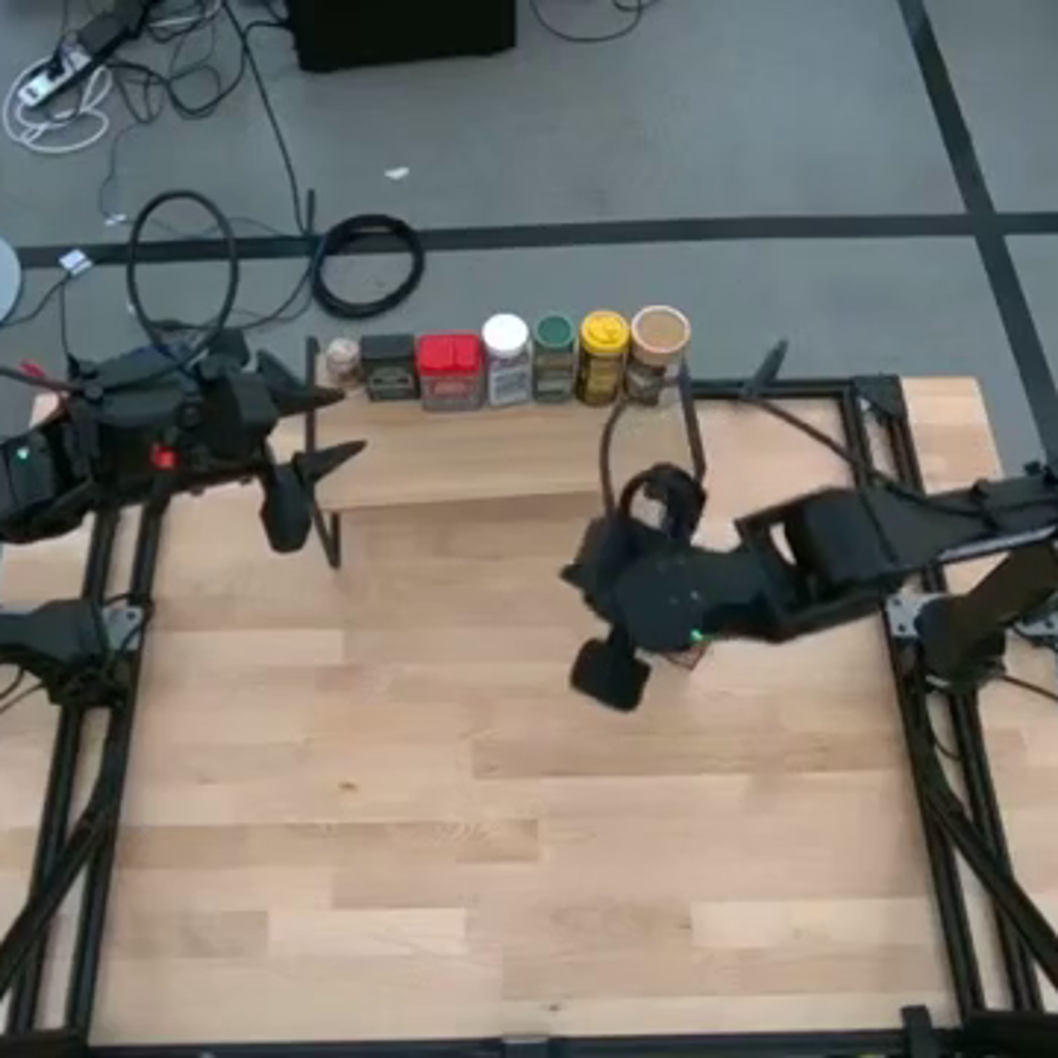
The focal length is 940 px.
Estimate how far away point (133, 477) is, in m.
0.708
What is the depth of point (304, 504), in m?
0.734
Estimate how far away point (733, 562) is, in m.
0.561
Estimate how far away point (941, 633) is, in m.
0.896
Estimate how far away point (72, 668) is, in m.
0.907
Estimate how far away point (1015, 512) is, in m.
0.596
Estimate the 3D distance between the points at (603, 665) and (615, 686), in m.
0.018
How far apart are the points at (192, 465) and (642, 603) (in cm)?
37.3
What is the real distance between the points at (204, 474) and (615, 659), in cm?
35.0
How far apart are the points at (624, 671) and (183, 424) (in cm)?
38.7
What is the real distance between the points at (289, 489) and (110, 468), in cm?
13.1
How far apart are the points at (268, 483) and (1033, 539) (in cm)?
55.9
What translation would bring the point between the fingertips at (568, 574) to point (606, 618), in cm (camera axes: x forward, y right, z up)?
-6.9, 2.4, -3.0
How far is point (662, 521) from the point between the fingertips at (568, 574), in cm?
9.6
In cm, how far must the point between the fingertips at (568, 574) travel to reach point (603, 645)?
11.3
